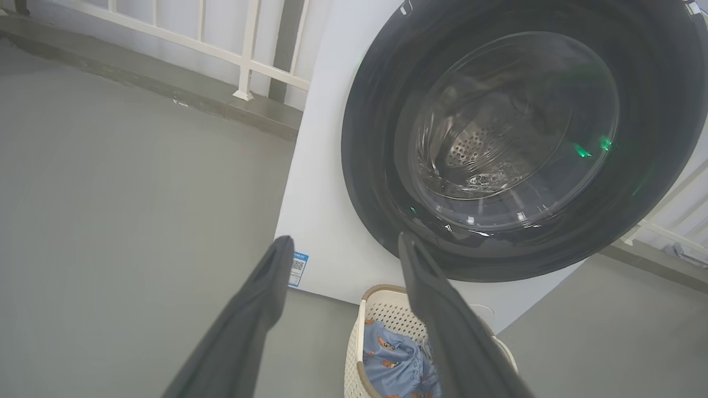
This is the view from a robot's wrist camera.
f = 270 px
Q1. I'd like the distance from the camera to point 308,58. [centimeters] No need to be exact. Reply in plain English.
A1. 103 centimetres, roughly.

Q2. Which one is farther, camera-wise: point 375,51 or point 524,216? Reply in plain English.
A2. Looks like point 524,216.

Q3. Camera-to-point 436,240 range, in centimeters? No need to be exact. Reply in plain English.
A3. Maybe 46 centimetres.

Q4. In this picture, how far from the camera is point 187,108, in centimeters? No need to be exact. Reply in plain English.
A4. Somewhere near 113 centimetres.

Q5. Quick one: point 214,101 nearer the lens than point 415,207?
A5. no

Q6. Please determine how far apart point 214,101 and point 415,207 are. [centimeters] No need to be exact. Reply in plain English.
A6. About 101 centimetres apart.

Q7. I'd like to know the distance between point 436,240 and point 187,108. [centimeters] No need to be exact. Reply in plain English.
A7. roughly 118 centimetres

